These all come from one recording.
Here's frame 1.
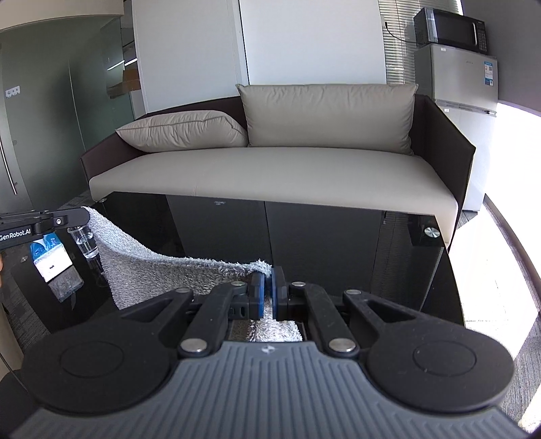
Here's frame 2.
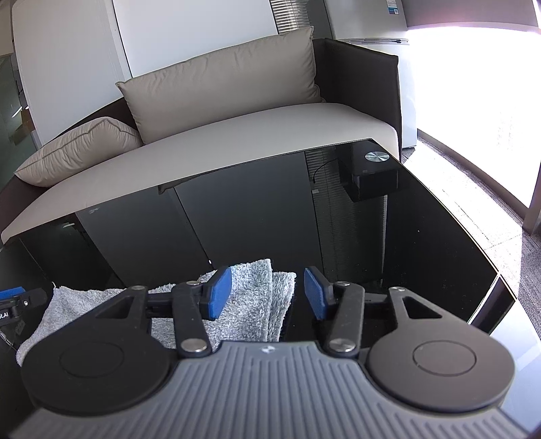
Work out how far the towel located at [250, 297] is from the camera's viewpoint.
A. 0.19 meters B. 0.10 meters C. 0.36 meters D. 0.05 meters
A. 0.19 meters

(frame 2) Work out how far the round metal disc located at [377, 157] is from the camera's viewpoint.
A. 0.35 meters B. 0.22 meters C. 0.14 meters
A. 0.35 meters

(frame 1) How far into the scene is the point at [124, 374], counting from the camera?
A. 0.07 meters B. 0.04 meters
B. 0.04 meters

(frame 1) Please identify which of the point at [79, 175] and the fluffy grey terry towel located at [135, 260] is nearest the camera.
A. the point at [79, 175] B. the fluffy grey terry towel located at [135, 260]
B. the fluffy grey terry towel located at [135, 260]

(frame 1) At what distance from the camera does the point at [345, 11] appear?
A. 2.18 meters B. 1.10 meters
B. 1.10 meters

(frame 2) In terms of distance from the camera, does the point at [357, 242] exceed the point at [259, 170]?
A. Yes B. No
B. No

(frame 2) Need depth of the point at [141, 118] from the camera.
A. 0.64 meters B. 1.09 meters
B. 1.09 meters

